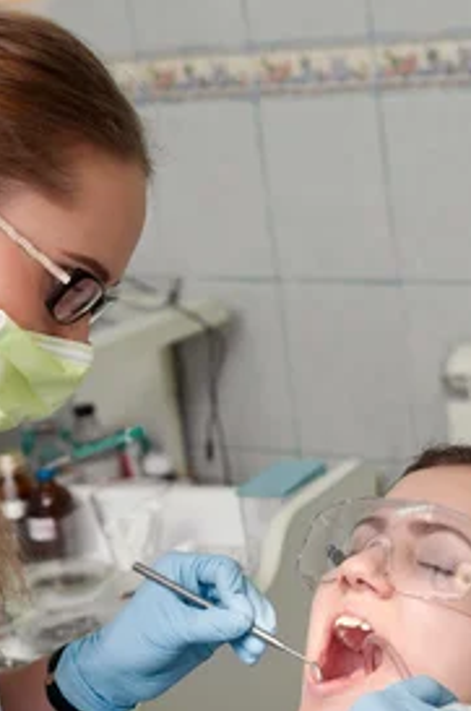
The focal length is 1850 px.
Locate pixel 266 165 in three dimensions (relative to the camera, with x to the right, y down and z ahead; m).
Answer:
(0.05, -0.31, 3.09)

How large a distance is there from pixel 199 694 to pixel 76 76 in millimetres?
987

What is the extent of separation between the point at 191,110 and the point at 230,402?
1.67 ft

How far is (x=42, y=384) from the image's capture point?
165 centimetres

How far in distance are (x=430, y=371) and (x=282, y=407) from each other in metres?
0.31

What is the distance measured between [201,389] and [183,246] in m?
0.26

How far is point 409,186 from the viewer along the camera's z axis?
116 inches

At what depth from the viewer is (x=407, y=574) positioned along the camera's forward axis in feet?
5.48

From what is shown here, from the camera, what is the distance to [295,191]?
3075 mm

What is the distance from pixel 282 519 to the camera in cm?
251

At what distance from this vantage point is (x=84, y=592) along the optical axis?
2.57m

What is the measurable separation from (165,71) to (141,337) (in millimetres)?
467

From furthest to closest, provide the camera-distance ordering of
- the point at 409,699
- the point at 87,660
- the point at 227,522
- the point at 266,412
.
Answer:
1. the point at 266,412
2. the point at 227,522
3. the point at 87,660
4. the point at 409,699

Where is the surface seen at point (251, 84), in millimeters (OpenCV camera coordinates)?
(25, -441, 3074)

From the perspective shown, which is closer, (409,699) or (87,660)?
(409,699)

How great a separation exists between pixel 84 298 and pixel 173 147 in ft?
5.29

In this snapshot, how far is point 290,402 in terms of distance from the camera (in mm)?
3205

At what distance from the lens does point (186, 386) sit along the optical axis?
3309mm

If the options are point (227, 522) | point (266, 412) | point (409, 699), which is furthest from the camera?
point (266, 412)

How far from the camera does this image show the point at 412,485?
1.77 metres

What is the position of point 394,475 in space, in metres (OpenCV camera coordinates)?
(0.27, 0.20, 3.11)

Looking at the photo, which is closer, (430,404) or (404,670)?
(404,670)

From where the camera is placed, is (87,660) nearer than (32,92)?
No
